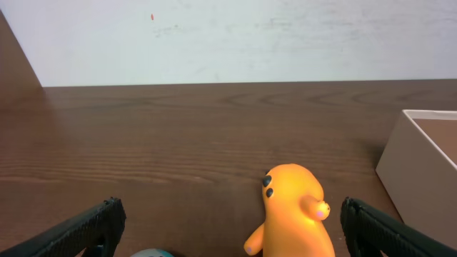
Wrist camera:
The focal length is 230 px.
Relative to the point where the closed fingertips meet, find the position of the yellow toy along the camera axes x forward, y right, z up. Give the answer in centimeters.

(9.9, 5.2, -5.6)

